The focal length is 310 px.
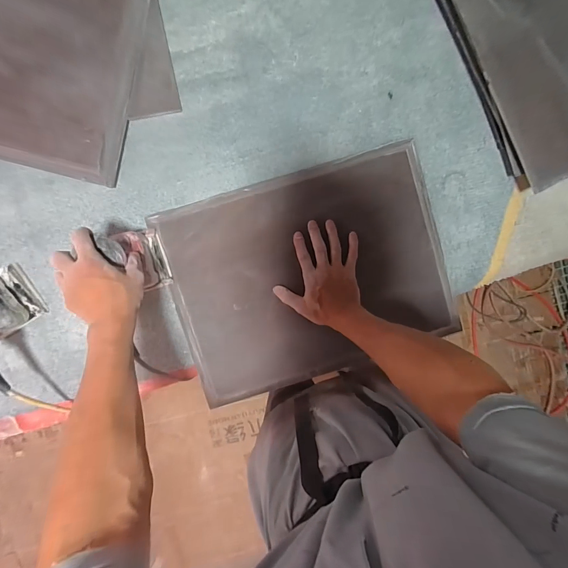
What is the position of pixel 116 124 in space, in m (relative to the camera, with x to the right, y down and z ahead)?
(-0.283, -0.271, 0.535)

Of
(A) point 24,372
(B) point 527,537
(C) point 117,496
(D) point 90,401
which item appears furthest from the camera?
(A) point 24,372

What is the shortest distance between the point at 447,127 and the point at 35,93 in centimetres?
71.6

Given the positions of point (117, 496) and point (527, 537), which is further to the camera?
point (117, 496)

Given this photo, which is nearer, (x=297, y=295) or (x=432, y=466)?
(x=432, y=466)

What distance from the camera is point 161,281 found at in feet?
1.843

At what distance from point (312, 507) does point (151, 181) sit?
1.865ft

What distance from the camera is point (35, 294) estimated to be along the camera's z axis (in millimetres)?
578

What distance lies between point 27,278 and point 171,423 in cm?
107.9

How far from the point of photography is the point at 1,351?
0.592 meters

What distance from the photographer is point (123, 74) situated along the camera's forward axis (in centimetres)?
52.8

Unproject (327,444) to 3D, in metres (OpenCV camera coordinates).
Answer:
(0.063, 0.230, 0.449)

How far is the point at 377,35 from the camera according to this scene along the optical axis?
1.795 ft

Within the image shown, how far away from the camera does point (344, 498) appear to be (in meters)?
0.301

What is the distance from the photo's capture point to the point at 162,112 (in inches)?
21.61

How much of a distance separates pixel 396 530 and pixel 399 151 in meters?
0.545

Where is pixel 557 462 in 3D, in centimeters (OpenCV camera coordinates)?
(19.7, 12.8, 21.8)

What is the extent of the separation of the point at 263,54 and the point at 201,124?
0.545 ft

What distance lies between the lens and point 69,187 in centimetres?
56.9

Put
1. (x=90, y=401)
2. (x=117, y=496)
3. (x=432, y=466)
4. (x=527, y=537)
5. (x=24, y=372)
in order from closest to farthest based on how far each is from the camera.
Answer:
(x=527, y=537)
(x=432, y=466)
(x=117, y=496)
(x=90, y=401)
(x=24, y=372)

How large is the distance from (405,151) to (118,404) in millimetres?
583

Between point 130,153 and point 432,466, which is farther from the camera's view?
point 130,153

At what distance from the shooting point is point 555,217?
0.556 metres
